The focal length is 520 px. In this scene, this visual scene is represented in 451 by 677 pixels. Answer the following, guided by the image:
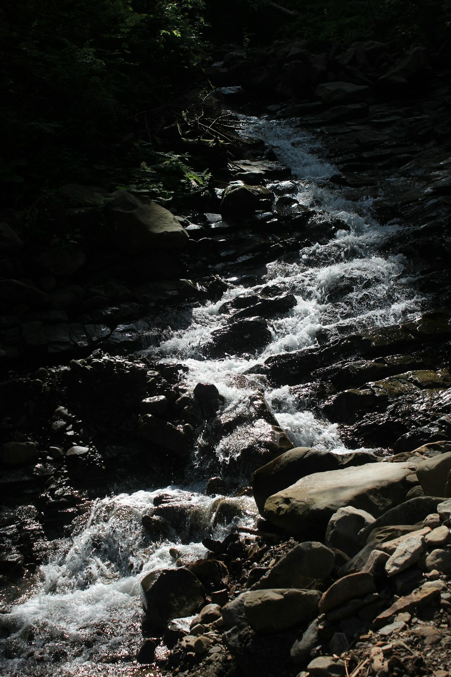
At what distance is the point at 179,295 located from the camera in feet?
30.3

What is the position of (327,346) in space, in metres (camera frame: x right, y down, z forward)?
(1.56, 0.13, 7.89)

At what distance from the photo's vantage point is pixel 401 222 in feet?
36.0

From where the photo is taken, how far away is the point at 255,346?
27.1ft

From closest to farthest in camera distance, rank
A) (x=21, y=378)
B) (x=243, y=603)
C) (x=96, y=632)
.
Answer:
1. (x=243, y=603)
2. (x=96, y=632)
3. (x=21, y=378)

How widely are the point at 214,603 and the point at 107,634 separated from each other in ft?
2.90

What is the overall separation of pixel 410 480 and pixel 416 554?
140 centimetres

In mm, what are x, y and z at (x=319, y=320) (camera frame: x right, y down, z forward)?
(1568, -297, 8602)

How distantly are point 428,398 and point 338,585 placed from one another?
163 inches

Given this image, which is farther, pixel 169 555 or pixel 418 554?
pixel 169 555

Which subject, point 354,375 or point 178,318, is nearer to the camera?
point 354,375

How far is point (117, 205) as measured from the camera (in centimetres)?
918

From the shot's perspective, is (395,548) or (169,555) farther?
(169,555)

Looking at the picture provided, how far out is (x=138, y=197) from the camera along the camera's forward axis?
9.86m

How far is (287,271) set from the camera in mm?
10008

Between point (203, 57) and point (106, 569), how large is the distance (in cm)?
1835

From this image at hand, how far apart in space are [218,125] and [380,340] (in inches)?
347

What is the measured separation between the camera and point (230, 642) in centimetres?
319

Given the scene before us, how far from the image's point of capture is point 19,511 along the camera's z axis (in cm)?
559

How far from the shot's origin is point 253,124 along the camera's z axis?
1731 centimetres

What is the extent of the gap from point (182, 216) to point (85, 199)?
229 cm

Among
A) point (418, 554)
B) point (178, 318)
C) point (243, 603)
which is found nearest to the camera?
point (418, 554)

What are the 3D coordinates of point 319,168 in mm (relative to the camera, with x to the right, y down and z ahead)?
(2623, -4727, 14320)
